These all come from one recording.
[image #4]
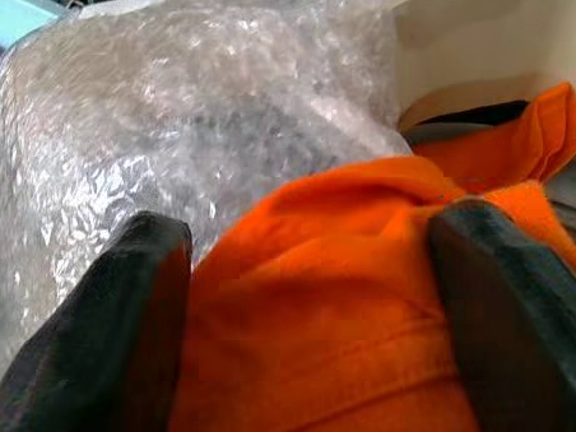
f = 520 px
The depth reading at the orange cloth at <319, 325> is 93 mm.
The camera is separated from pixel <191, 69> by 169 mm.
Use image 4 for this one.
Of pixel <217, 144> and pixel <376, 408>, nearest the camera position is pixel <376, 408>.
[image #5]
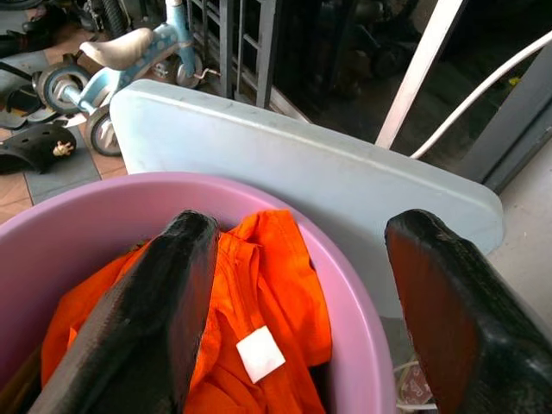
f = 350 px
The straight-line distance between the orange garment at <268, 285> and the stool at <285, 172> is 103 mm.
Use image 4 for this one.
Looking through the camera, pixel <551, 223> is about 97 mm away.
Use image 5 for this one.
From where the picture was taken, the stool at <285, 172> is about 320 mm away.
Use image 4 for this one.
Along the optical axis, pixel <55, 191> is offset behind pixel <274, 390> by 67 mm.
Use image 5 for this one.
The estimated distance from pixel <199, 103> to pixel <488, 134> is 509 mm.
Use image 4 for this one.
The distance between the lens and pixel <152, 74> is 168 mm.
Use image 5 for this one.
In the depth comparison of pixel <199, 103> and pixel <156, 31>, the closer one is pixel <199, 103>.
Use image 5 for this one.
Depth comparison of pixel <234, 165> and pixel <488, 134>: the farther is pixel <488, 134>.
